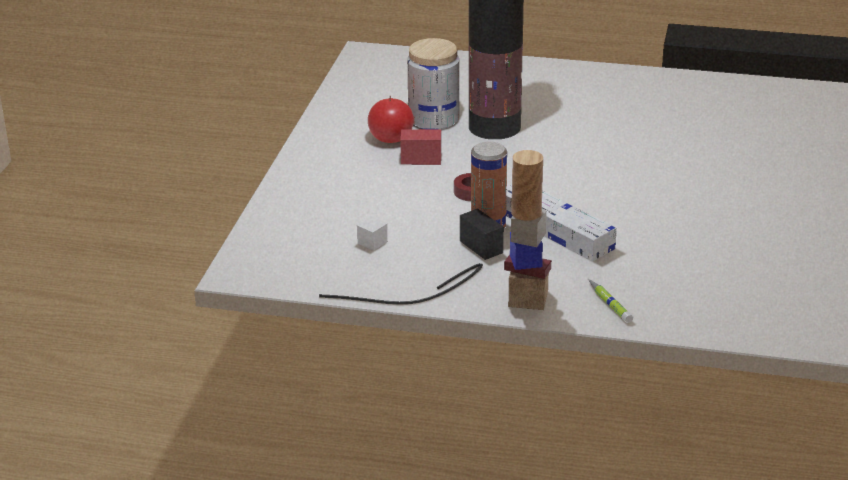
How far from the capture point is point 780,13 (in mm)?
4534

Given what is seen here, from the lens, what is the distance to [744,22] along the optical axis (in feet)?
14.717

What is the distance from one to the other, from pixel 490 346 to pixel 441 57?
771 millimetres

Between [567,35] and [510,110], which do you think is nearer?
[510,110]

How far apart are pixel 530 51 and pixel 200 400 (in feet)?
5.510

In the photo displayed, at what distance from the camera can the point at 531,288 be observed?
2.222m

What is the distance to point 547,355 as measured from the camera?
316.6 cm

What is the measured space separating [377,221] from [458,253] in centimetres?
13.0

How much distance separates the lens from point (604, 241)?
92.20 inches

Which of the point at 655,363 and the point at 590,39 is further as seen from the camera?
the point at 590,39

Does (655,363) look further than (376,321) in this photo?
Yes

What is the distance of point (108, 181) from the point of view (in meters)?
3.772

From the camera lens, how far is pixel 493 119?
264.2 cm

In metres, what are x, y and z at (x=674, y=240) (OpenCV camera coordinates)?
(0.371, 0.001, 2.389)

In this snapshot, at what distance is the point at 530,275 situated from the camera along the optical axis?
87.38 inches

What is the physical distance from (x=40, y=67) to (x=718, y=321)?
2591mm

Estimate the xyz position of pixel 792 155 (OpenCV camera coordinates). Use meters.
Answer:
(0.595, -0.137, 2.604)
